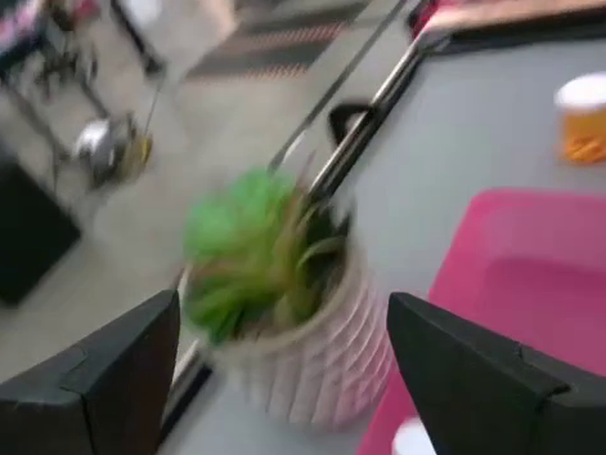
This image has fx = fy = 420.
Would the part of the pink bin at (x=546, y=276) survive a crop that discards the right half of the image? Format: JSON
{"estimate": "no"}
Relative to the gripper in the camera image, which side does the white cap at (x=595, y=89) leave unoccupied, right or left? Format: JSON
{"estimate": "left"}
